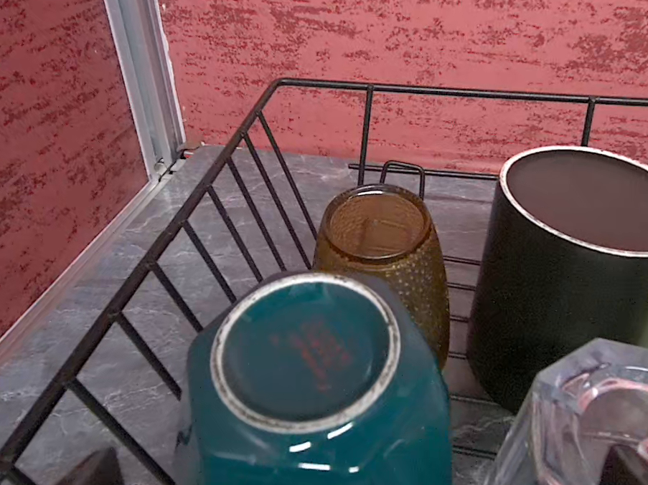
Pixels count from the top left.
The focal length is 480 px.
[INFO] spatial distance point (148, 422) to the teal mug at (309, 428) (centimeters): 19.2
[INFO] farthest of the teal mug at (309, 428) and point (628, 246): point (628, 246)
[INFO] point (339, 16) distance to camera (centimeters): 42.3
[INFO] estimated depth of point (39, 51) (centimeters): 37.7
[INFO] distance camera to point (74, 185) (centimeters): 43.6
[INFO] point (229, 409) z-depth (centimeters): 11.1
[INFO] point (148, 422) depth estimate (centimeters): 27.0
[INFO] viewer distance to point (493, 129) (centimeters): 44.9
